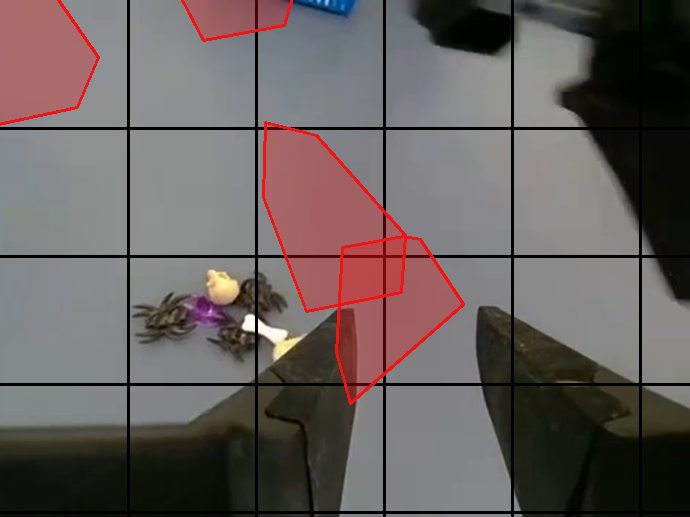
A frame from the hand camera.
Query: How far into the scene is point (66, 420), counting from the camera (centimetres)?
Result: 22.8 centimetres.
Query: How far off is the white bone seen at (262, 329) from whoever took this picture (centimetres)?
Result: 26.0 centimetres.
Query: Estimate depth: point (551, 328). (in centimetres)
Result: 29.4 centimetres.
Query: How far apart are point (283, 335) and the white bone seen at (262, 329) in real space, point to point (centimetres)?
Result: 1.2 centimetres.
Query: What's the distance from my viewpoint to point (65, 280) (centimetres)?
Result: 26.1 centimetres.
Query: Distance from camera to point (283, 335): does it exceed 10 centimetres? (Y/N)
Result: Y.
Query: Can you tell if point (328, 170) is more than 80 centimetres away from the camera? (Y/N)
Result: N.
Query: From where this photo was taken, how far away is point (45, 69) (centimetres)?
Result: 33.3 centimetres.
